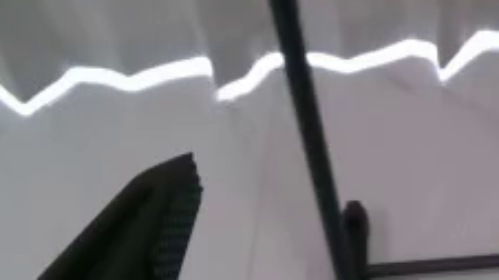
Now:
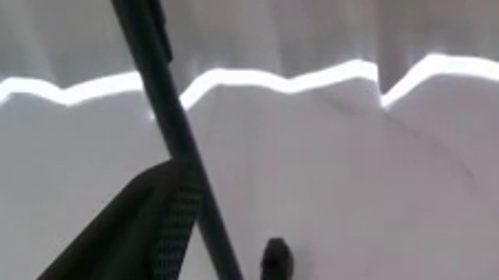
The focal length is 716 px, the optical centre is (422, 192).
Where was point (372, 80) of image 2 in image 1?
[427, 58]
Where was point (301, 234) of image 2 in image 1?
[377, 198]
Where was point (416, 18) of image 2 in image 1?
[470, 0]
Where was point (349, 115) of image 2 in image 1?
[408, 90]
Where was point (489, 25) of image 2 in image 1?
out of view
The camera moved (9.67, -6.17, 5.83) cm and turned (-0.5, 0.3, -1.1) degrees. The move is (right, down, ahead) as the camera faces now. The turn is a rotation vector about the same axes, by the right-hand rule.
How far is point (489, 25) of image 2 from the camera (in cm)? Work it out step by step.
Match in image 1: out of view, so can't triangulate
Depth ≈ 130.1 cm
